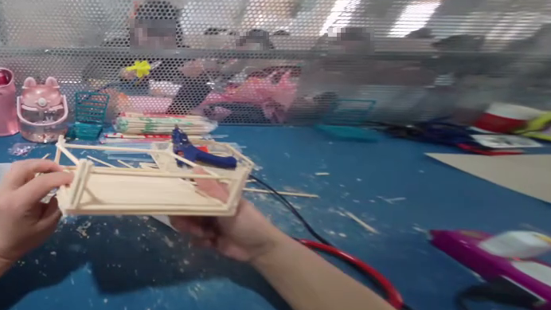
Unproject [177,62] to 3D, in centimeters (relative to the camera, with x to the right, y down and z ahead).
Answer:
(-26.2, -44.4, 94.9)

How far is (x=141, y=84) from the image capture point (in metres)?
0.901

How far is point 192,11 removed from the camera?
378.4 cm

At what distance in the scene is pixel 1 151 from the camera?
13.70 inches

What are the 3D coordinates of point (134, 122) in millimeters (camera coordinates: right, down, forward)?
(-259, -88, 570)

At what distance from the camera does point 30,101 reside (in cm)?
36.7

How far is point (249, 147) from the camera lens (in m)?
0.704

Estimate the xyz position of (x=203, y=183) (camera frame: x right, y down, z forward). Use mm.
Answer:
(-52, 40, 273)

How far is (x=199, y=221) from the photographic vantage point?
0.998 feet

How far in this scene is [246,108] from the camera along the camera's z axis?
0.818m

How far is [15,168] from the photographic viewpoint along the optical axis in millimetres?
156

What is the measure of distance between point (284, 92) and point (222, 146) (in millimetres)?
384

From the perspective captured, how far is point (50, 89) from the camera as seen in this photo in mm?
399

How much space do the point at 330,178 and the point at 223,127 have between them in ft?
0.867
